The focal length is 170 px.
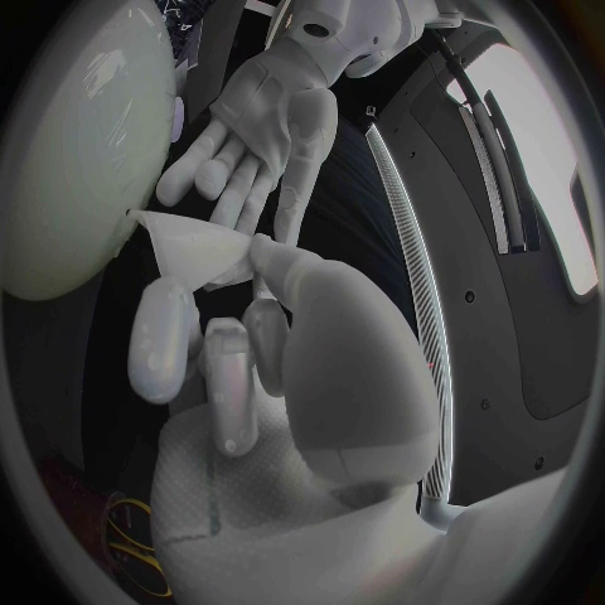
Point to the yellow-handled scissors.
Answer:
[132,547]

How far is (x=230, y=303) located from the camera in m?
0.561
